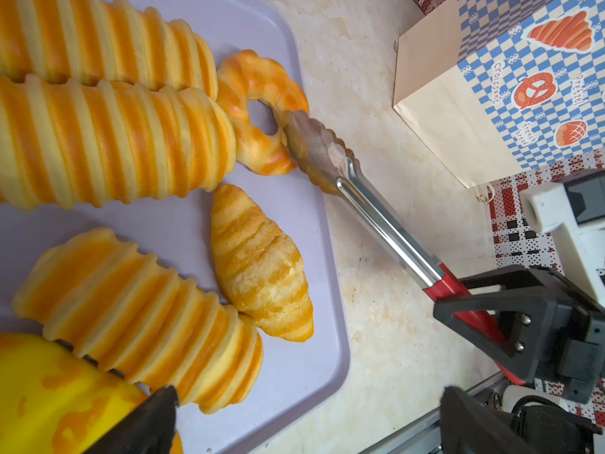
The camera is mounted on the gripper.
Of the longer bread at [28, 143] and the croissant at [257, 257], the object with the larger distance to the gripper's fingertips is the longer bread.
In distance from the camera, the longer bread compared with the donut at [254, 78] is closer.
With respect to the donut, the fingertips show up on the right side of the frame.
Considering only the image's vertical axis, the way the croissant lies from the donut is down.
